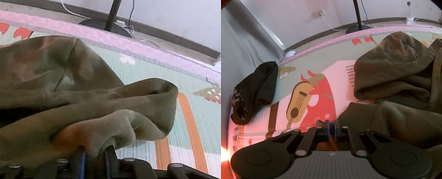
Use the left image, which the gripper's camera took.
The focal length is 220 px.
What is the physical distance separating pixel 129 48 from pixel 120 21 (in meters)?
0.95

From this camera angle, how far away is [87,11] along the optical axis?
1.25 metres

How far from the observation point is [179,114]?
1.069 feet

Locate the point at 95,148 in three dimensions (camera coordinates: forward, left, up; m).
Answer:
(0.127, 0.009, -0.035)

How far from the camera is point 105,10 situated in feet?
4.14

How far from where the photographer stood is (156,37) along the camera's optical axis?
1.37 metres

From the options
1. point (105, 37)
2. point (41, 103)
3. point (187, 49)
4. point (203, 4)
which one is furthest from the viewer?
point (187, 49)

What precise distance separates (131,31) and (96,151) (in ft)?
4.13

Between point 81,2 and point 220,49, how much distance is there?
100.8 centimetres

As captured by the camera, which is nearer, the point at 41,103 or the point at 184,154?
the point at 41,103

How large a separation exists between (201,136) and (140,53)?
0.20 metres

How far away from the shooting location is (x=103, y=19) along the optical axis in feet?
4.16

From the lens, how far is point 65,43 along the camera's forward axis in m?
0.25

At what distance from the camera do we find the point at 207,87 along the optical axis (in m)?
0.41

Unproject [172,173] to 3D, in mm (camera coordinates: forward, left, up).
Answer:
(82, -25, -34)

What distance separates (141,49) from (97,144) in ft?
1.08

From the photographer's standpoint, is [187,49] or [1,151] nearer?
[1,151]

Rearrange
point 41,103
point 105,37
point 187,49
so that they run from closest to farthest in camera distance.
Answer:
point 41,103 → point 105,37 → point 187,49

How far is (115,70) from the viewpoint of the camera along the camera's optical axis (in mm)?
355

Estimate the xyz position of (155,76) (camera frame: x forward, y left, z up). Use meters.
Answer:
(0.377, -0.078, 0.024)

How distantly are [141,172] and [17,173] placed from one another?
0.05 meters

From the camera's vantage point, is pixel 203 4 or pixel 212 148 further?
pixel 203 4

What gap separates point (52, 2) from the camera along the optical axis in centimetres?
121.2
